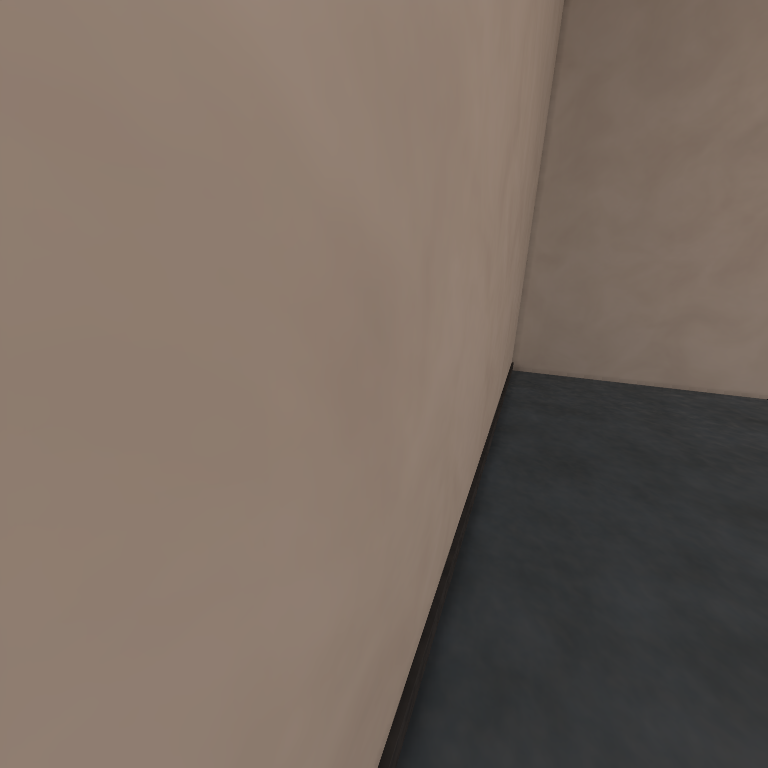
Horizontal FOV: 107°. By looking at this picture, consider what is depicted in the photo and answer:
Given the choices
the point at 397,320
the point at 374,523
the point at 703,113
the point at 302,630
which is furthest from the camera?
the point at 703,113

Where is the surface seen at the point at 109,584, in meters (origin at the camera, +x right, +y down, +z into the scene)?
(-0.112, 0.082, 0.115)

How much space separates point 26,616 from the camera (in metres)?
0.096

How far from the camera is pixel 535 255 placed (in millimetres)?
2606

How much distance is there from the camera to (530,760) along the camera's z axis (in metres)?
0.592

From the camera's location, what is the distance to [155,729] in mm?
141

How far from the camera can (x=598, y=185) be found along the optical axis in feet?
7.445

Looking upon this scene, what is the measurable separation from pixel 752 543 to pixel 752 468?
67.3 centimetres

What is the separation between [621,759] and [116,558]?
3.437 feet

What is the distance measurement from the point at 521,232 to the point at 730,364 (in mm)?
2155

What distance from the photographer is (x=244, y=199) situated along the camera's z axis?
142mm

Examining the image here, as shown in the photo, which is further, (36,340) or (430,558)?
(430,558)

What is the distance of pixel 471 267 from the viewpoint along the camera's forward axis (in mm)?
622

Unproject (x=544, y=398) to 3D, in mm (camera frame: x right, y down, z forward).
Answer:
(1314, 119, 2319)

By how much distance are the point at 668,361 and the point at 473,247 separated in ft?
9.431

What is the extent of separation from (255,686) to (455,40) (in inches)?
27.06

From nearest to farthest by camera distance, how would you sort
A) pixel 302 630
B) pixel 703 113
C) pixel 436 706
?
pixel 302 630
pixel 436 706
pixel 703 113

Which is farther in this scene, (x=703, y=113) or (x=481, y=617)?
(x=703, y=113)

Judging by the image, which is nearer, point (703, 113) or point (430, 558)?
point (430, 558)

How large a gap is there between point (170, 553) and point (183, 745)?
0.121m

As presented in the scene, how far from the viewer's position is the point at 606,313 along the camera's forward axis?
2505 millimetres

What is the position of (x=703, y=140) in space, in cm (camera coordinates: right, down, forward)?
(221.1, -168.5, 196.0)

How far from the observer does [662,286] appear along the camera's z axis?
7.501ft
